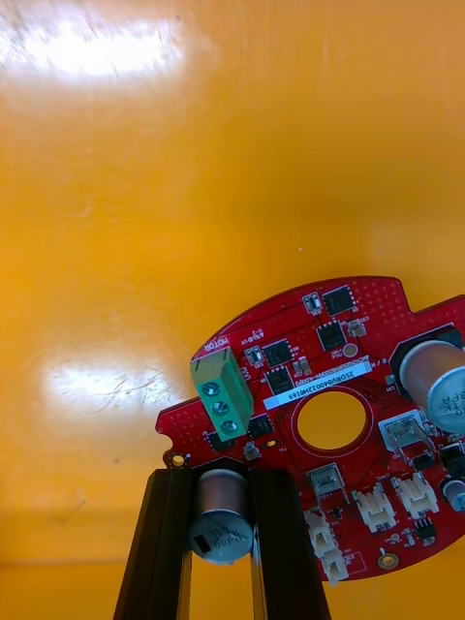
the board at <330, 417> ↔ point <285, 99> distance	11.9 cm
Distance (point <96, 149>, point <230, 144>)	4.2 cm
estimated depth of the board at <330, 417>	15.7 cm
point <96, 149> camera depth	11.8 cm
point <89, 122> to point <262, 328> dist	8.1 cm
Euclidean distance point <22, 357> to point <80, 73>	10.5 cm
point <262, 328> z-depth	10.0 cm
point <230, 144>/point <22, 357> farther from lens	point <22, 357>
